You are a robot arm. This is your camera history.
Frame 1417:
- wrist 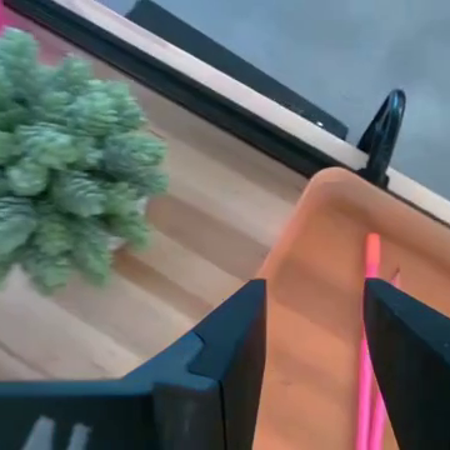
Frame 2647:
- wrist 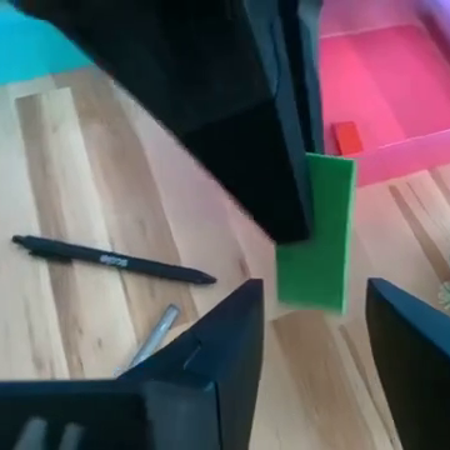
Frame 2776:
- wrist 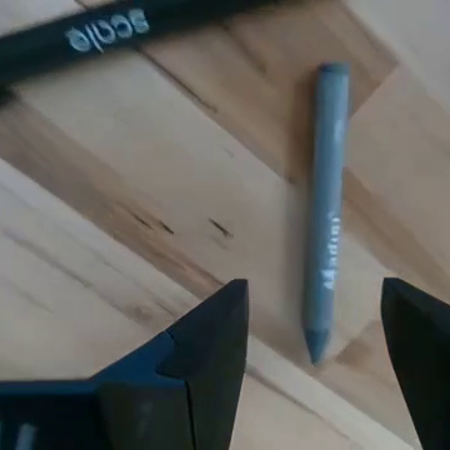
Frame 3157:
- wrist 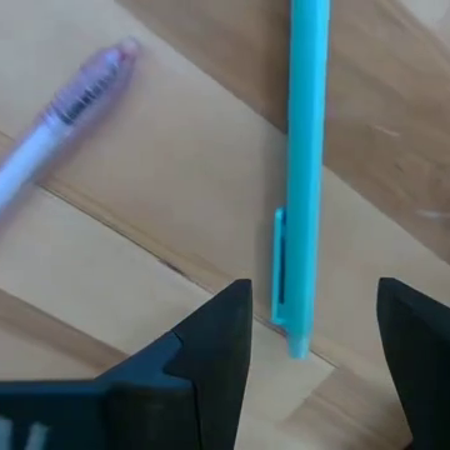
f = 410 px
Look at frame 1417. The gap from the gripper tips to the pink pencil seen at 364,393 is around 9 in.
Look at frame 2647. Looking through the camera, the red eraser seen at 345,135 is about 14 in away.
